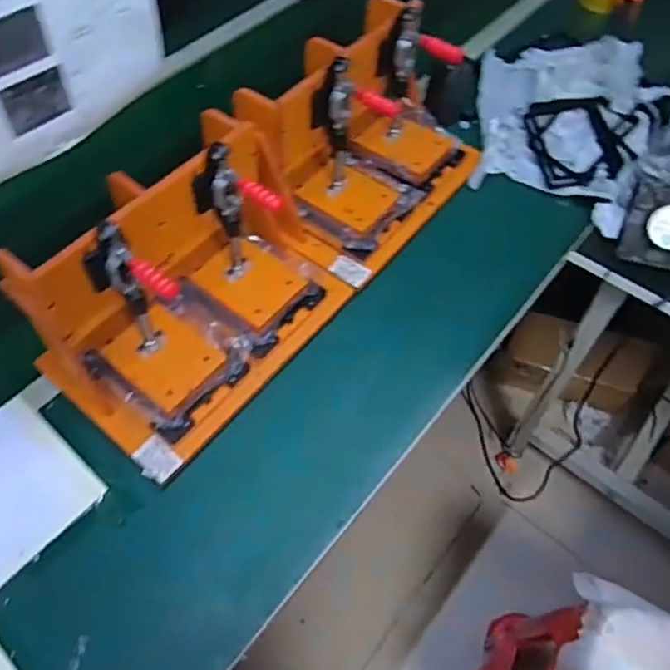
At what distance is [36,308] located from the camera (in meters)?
0.66

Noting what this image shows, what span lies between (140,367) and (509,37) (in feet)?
3.42

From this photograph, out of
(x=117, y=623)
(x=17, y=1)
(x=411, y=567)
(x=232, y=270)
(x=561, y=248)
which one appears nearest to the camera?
(x=17, y=1)

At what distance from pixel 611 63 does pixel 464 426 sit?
2.937 ft

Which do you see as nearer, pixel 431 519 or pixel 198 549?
pixel 198 549

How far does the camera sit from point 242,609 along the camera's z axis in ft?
2.30

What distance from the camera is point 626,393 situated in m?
1.58

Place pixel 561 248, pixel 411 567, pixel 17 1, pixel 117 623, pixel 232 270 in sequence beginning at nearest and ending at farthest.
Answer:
pixel 17 1 → pixel 117 623 → pixel 232 270 → pixel 561 248 → pixel 411 567

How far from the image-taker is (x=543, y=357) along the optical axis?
1622 mm

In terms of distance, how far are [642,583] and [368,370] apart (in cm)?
102.6

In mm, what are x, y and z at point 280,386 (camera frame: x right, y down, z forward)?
(-76, 70, 854)

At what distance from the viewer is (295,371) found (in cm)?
86.8

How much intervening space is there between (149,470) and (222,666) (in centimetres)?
23.0

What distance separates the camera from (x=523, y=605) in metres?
1.49

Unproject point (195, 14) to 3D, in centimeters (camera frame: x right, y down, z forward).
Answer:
(-39.2, -90.3, 166.6)

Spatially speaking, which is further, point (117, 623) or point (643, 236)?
point (643, 236)

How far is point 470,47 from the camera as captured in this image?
126.3 cm

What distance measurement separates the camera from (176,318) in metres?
0.83

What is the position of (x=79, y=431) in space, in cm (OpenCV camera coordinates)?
(-33.2, 12.5, 79.2)

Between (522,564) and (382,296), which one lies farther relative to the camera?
(522,564)

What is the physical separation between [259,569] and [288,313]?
13.01 inches

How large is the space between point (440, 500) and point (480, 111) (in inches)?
34.54

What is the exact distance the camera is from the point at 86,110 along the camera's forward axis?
0.64m
